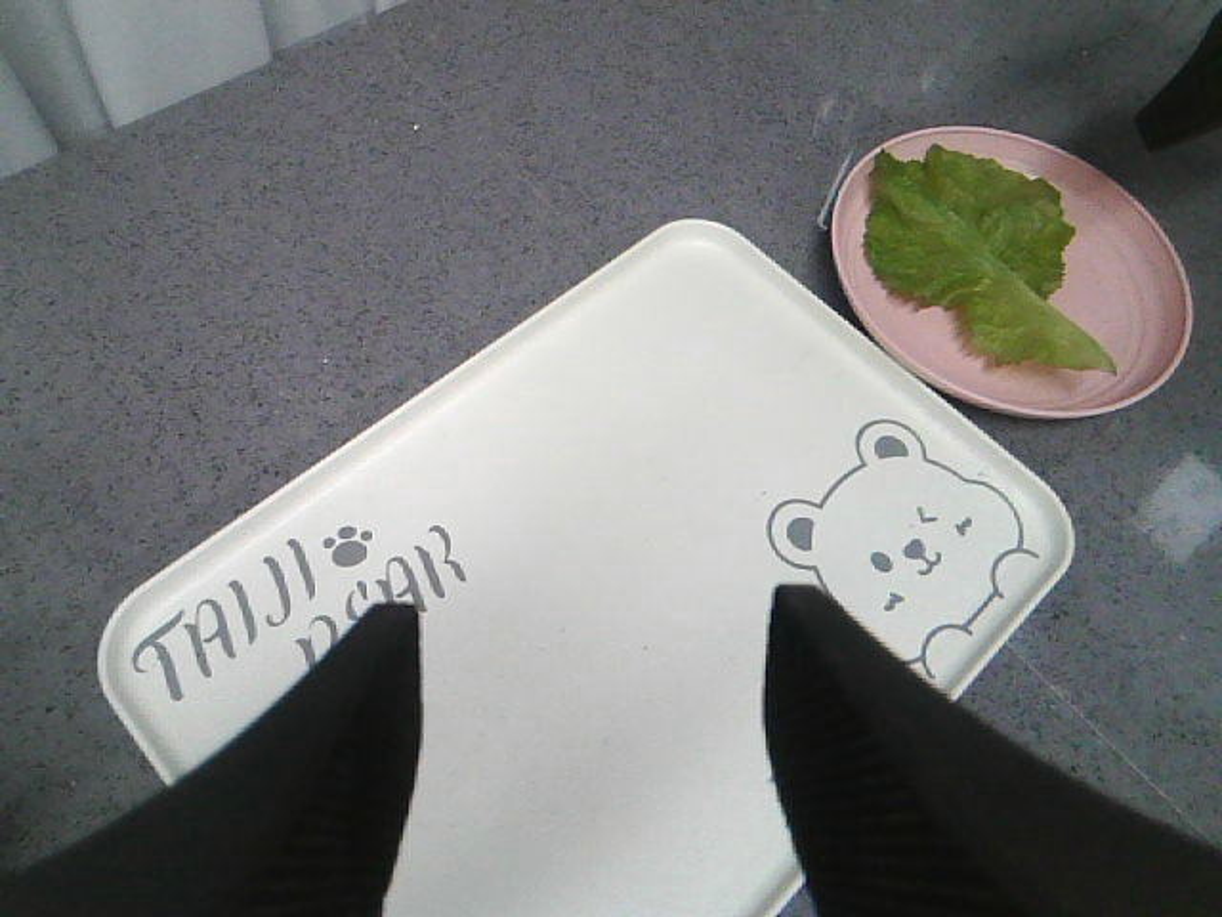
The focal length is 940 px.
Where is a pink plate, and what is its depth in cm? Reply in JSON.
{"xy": [1127, 295], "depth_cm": 52.7}
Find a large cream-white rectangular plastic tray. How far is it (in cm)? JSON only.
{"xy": [684, 440], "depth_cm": 45.9}
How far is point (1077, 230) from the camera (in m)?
0.548
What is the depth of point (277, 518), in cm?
42.6
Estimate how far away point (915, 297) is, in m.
0.515
